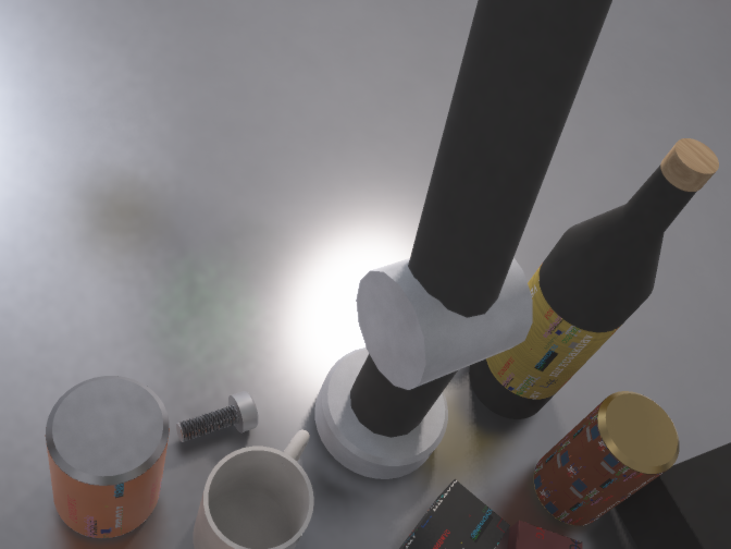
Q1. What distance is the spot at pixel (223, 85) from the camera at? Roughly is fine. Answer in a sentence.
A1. The spot at pixel (223, 85) lies at roughly 86 centimetres from the camera.

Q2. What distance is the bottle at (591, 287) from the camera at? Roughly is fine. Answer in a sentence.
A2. The bottle at (591, 287) lies at roughly 57 centimetres from the camera.

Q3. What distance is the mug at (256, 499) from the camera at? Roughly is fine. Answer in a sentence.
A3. The mug at (256, 499) lies at roughly 61 centimetres from the camera.

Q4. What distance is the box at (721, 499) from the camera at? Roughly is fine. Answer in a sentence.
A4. The box at (721, 499) lies at roughly 64 centimetres from the camera.

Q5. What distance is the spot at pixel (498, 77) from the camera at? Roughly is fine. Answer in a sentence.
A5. The spot at pixel (498, 77) lies at roughly 39 centimetres from the camera.

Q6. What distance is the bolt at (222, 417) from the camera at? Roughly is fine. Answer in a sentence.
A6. The bolt at (222, 417) lies at roughly 62 centimetres from the camera.

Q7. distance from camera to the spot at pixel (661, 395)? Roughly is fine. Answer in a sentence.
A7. The spot at pixel (661, 395) is at a depth of 77 centimetres.

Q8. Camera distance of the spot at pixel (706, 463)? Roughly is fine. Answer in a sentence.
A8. The depth of the spot at pixel (706, 463) is 65 centimetres.

